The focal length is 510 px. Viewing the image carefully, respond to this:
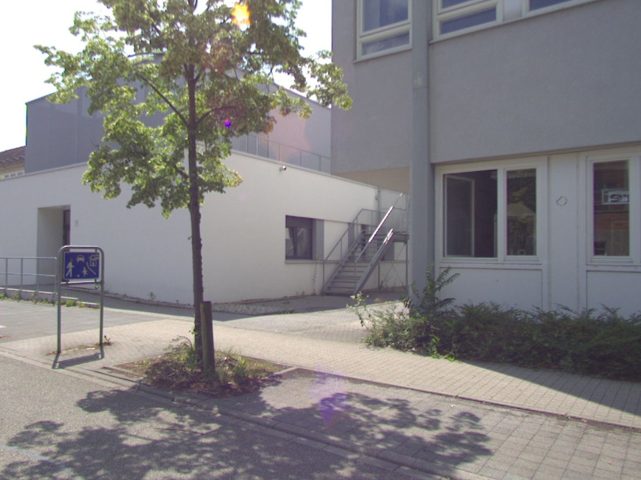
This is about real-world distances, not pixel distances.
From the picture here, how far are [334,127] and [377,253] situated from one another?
371 inches

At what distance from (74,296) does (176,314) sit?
5.01 metres

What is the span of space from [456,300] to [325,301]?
7769 millimetres

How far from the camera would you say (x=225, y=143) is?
675 centimetres

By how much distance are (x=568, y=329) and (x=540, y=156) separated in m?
3.25

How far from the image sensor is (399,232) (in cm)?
2239

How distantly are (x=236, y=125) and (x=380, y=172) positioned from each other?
5.52 meters

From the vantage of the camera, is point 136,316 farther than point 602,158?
Yes

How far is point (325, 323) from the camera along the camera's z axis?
1140 centimetres

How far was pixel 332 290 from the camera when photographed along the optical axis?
19613 millimetres

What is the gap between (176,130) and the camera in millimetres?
6727

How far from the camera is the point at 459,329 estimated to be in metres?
8.10

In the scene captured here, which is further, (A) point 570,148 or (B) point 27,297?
(B) point 27,297

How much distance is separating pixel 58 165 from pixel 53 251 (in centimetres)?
383

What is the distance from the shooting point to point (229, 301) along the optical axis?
14.7m

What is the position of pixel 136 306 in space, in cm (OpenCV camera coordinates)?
(-506, 178, 1367)

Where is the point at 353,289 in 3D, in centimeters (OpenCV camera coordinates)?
(111, 170, 1856)

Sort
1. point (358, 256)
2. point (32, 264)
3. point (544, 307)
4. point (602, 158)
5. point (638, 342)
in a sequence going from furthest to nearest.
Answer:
point (358, 256), point (32, 264), point (602, 158), point (544, 307), point (638, 342)

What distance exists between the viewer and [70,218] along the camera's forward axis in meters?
16.8

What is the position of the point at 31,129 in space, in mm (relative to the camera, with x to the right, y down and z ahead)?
(-12828, -4790, 21310)

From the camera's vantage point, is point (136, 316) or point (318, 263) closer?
point (136, 316)

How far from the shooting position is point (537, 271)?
927cm

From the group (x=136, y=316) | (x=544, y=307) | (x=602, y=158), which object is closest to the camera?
(x=544, y=307)
